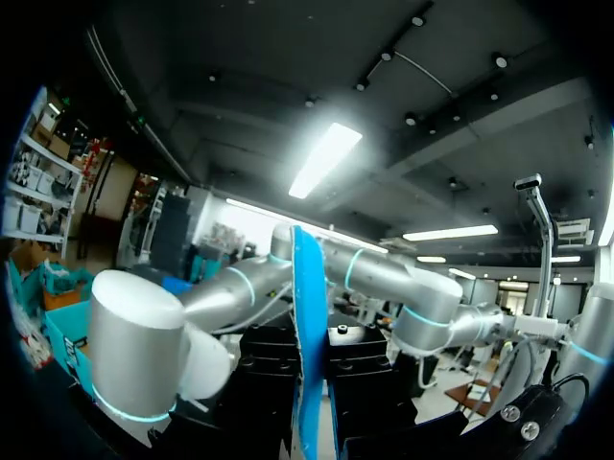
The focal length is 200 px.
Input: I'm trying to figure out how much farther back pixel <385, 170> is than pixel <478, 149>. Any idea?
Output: 3.2 feet
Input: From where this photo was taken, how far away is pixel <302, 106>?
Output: 8.0 feet
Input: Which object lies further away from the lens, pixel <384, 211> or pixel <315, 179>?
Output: pixel <384, 211>
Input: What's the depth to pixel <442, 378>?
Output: 6.8 feet
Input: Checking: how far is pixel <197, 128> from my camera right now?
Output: 11.1 feet
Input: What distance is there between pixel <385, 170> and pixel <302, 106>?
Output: 5.2 feet
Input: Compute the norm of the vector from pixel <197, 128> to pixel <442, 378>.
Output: 21.3 feet
